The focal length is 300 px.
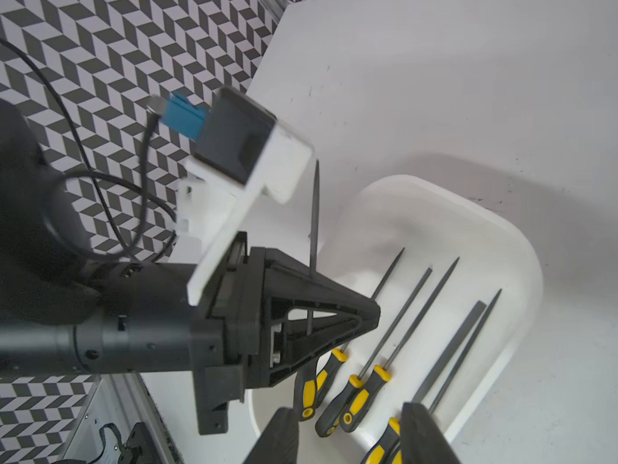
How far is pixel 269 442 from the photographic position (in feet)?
0.243

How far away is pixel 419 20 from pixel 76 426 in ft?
2.826

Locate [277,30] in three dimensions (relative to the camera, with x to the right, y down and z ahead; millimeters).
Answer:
(-59, -358, 585)

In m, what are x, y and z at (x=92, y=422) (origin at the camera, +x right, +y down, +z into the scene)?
(-0.376, 0.310, 0.524)

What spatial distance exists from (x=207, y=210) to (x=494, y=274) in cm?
22.1

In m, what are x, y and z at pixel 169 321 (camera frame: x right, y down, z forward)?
(-0.064, 0.039, 0.139)

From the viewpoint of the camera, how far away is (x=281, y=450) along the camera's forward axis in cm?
7.4

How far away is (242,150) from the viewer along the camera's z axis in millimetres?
127

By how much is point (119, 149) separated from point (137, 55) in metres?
0.146

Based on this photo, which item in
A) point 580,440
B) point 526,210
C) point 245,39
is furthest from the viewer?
point 245,39

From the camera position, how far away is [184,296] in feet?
0.477

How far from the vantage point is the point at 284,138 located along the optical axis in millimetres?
126

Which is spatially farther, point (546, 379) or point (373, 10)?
point (373, 10)

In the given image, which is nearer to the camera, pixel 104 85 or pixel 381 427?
pixel 381 427

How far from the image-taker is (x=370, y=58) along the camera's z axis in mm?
406

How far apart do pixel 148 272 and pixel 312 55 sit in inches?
17.58

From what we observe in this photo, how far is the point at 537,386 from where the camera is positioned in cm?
19.9

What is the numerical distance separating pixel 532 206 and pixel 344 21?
386 millimetres

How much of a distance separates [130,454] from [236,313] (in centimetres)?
43.0

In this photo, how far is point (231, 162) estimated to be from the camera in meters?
0.127

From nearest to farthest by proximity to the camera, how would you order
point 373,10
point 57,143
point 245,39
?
point 373,10, point 57,143, point 245,39

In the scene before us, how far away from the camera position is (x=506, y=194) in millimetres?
252

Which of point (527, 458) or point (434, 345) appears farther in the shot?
point (434, 345)
